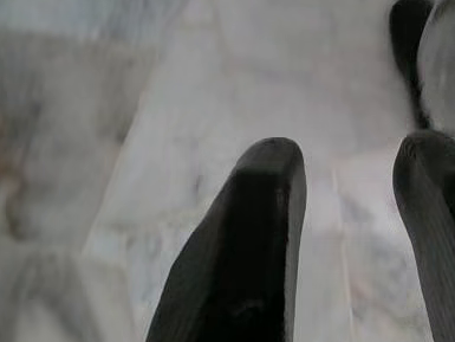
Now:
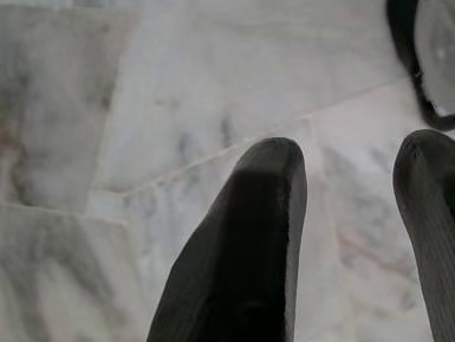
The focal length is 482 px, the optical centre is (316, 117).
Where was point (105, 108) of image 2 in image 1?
[120, 143]
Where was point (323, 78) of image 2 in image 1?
[346, 126]
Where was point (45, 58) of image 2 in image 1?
[62, 88]
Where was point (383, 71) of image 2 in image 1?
[406, 123]
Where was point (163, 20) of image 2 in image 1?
[190, 59]
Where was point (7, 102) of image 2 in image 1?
[14, 130]
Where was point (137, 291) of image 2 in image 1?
[129, 340]
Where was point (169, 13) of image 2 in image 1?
[197, 53]
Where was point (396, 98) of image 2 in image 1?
hidden
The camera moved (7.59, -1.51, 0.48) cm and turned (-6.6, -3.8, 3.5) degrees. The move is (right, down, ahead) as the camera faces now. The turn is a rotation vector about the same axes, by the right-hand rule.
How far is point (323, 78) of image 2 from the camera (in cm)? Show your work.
Match in image 1: (346, 126)
Lens distortion: small
With the camera's turn undone = (346, 126) rotated by (6.6, 3.8, -3.5) degrees = (377, 67)
Disparity in x = 377 - 323 = 54 px
Pixels from centre = 377 - 316 = 61 px
Depth = (focal length * move right - pixels from centre * move ahead) / disparity = (482 * 7.59 - 61 * 0.48) / 54 = (3658.38 - 29.28) / 54 = 3629.1 / 54 = 67.2 cm
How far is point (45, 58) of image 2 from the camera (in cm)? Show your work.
Match in image 1: (62, 88)
Lens distortion: small
With the camera's turn undone = (62, 88) rotated by (6.6, 3.8, -3.5) degrees = (96, 48)
Disparity in x = 96 - 45 = 51 px
Pixels from centre = 96 - 316 = -220 px
Depth = (focal length * move right - pixels from centre * move ahead) / disparity = (482 * 7.59 - (-220) * 0.48) / 51 = (3658.38 - (-105.6)) / 51 = 3763.98 / 51 = 73.8 cm
